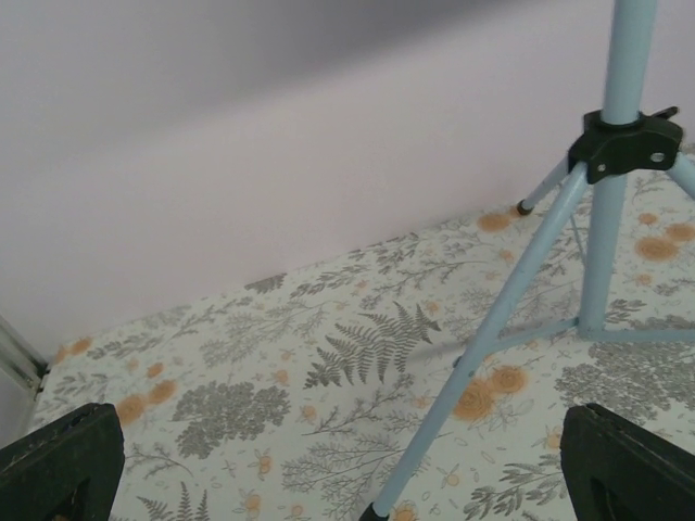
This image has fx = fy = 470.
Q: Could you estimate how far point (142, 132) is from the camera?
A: 485 millimeters
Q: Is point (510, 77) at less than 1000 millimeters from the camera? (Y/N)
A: Y
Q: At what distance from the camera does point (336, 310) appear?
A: 559 millimeters
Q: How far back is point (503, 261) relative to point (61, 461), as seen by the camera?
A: 485 millimeters
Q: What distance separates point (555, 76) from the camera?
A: 548 millimeters
